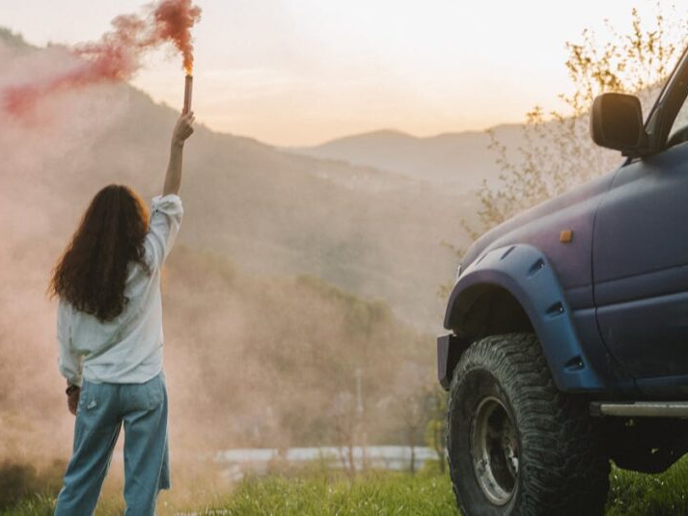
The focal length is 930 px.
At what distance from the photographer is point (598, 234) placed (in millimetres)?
4065

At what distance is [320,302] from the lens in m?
57.5

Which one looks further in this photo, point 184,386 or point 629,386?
point 184,386

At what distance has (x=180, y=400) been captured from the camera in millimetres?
39070

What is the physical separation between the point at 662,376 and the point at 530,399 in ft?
2.52

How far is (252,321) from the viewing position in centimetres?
5173

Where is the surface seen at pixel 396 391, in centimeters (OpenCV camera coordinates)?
(306, 787, 5540)

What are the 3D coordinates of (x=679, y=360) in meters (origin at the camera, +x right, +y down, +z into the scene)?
(1.27, 0.39, 3.63)

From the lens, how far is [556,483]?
166 inches

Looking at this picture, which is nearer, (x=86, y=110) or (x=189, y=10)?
(x=189, y=10)

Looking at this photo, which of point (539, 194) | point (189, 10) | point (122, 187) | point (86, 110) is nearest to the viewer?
point (122, 187)

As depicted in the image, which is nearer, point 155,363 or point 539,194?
point 155,363

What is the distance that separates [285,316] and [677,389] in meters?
50.9

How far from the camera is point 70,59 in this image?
31.5 feet

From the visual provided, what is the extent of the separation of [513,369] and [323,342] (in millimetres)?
50718

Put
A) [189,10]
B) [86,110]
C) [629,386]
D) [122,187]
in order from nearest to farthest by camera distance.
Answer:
[629,386] → [122,187] → [189,10] → [86,110]

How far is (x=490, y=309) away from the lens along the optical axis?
523 centimetres

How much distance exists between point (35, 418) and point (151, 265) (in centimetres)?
1412

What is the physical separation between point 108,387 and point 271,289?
49.5 metres

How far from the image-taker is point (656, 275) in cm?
369

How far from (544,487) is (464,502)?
2.78 feet

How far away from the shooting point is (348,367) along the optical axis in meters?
54.9

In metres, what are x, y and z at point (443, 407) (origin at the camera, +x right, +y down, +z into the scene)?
(2.69, 4.07, 25.58)
